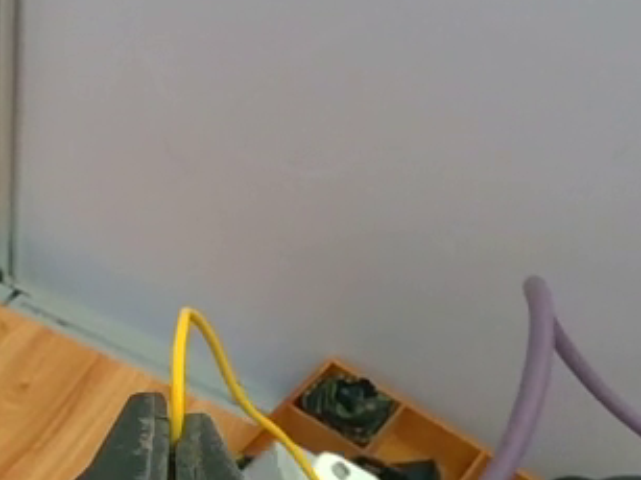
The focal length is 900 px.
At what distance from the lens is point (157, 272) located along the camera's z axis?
0.939m

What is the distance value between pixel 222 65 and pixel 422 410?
0.388m

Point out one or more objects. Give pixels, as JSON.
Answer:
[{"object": "yellow cable", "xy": [178, 364]}]

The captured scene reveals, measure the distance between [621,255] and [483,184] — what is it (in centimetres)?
12.2

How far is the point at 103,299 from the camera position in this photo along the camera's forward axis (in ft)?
3.233

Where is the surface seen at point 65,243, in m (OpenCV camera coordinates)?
(-0.280, 0.003, 0.963)

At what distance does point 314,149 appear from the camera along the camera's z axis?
0.807 metres

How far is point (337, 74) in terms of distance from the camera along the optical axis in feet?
2.515

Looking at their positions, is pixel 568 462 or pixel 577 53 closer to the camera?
pixel 577 53

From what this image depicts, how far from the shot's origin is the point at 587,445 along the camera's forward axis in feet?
2.858

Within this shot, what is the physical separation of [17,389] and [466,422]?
440 millimetres

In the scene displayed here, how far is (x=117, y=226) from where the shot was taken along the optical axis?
3.034ft

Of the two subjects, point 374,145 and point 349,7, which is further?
point 374,145

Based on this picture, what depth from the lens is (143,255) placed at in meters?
0.935

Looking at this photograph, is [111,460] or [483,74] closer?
[111,460]

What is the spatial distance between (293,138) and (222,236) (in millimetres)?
137

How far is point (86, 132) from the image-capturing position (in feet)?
2.879

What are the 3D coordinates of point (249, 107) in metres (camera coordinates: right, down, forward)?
(-0.066, -0.116, 0.807)
